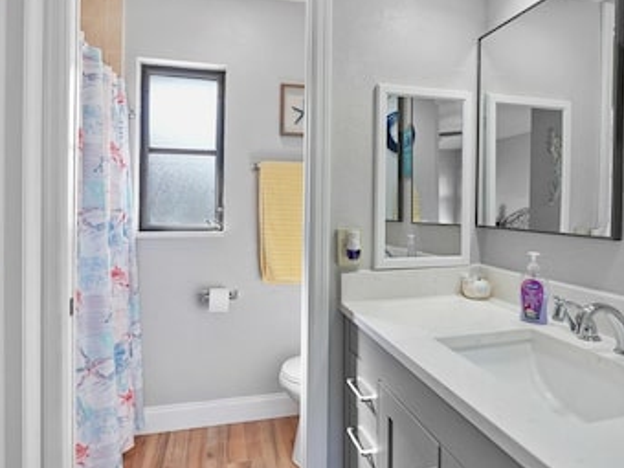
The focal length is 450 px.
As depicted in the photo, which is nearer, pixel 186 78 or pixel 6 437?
pixel 6 437

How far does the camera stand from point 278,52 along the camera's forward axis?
2.58 m

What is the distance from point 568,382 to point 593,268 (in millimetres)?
347

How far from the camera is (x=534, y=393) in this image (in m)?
1.16

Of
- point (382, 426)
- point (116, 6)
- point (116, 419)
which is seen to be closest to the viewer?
point (382, 426)

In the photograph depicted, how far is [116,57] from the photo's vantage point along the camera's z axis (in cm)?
222

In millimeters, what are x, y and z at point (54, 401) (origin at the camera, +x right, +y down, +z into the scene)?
(-765, 499, 1391)

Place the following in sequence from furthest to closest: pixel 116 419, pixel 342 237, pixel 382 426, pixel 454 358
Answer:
pixel 116 419, pixel 342 237, pixel 382 426, pixel 454 358

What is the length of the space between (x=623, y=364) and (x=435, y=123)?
1025 millimetres

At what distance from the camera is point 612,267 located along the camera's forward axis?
3.89 ft

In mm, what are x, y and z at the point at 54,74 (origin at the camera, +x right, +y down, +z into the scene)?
(-747, -467, 1352)

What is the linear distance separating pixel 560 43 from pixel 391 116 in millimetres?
573

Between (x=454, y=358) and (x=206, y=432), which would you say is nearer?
(x=454, y=358)

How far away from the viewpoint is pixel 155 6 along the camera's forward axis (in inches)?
95.7

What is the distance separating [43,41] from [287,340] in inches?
74.1

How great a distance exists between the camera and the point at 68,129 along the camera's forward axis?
1378mm

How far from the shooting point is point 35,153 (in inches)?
51.9

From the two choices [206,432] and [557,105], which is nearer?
[557,105]

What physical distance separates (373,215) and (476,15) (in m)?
0.88

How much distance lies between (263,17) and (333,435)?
2.20 m

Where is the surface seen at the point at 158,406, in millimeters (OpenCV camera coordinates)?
(-816, 930, 2479)

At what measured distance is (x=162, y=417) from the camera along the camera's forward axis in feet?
8.11

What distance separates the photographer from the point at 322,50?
153cm
